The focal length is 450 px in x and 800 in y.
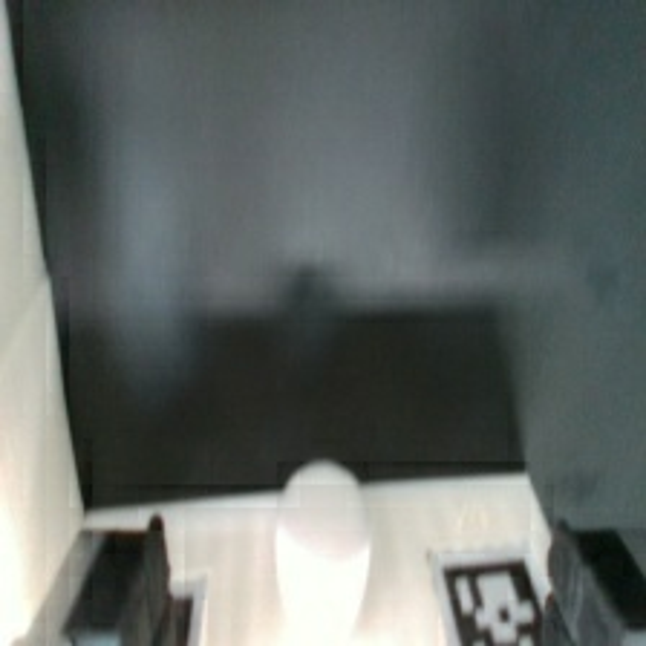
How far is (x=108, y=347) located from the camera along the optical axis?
97 mm

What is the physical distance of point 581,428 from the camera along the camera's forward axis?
0.117 m

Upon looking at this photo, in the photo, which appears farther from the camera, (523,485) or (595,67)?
(523,485)

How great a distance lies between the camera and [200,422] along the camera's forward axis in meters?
0.105

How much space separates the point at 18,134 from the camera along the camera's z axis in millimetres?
80

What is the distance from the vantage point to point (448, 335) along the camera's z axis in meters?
0.104

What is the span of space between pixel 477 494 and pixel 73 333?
0.094 metres

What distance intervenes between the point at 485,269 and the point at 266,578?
0.059 metres

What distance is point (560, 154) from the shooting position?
3.62 inches

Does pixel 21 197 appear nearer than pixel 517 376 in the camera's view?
Yes

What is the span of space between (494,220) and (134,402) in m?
0.081

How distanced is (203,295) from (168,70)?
0.026m

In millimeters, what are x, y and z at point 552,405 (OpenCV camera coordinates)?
(56, 12, 113)

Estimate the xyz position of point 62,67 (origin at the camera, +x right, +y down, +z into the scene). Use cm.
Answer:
(-4.6, -2.4, 7.8)

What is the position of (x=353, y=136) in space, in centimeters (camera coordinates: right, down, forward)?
(0.5, -1.9, 8.7)

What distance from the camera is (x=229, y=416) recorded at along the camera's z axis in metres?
0.105

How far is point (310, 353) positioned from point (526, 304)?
0.049 meters

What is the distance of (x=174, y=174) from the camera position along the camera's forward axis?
0.086 metres

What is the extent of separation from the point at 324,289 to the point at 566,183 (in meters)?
0.051

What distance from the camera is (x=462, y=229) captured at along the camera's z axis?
0.313 ft
